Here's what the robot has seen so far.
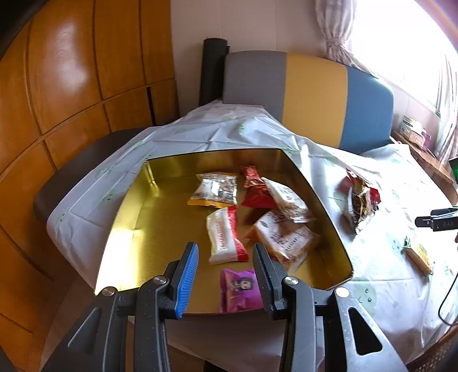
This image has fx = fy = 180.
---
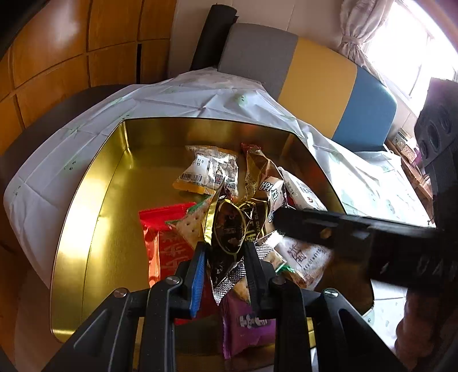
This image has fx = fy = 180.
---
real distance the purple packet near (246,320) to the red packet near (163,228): 110 mm
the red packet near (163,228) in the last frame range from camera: 160 mm
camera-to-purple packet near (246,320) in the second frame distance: 108 mm
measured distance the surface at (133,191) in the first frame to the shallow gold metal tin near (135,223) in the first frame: 52 mm
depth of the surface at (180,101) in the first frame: 1325 mm
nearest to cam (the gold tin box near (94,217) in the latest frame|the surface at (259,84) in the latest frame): the gold tin box near (94,217) in the latest frame
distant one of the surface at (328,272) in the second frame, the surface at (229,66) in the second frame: the surface at (229,66) in the second frame
